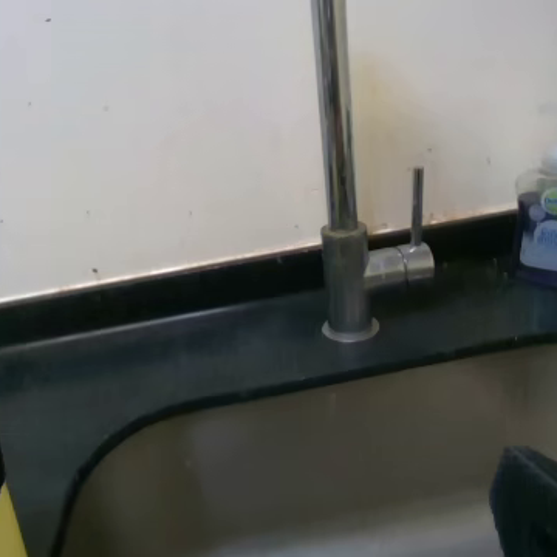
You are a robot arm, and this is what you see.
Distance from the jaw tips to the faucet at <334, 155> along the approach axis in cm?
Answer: roughly 33.0 cm
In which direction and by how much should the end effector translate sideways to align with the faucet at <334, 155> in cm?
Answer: right 6.3 cm
